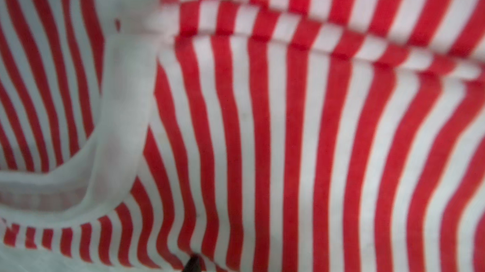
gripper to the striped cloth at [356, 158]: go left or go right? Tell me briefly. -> Relative to the end effector, the striped cloth at [356, 158] falls on the right.
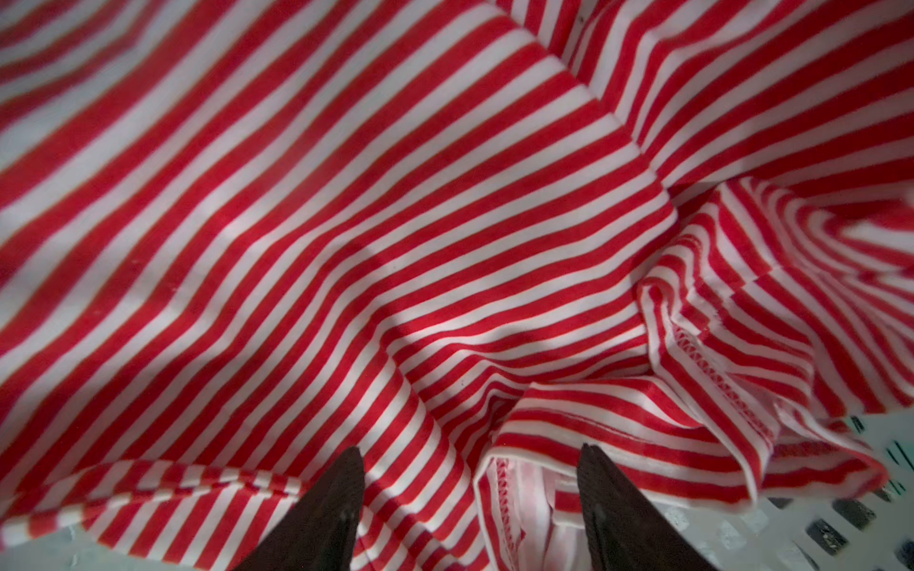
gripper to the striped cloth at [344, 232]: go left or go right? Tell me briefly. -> Relative to the end effector, the striped cloth at [344, 232] falls on the left.
